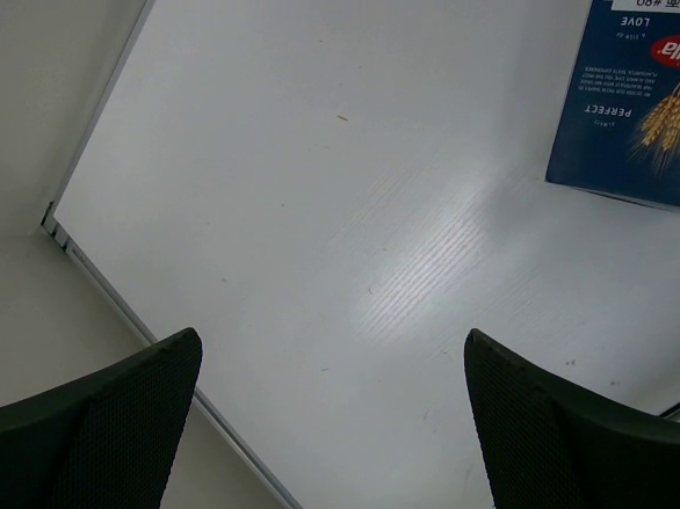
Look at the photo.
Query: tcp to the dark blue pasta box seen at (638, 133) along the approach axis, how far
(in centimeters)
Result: about 20.3 centimeters
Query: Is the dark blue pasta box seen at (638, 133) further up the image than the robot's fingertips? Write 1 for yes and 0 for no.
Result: 1
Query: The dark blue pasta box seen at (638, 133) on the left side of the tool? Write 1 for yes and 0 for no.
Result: 0
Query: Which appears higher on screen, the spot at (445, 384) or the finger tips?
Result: the finger tips
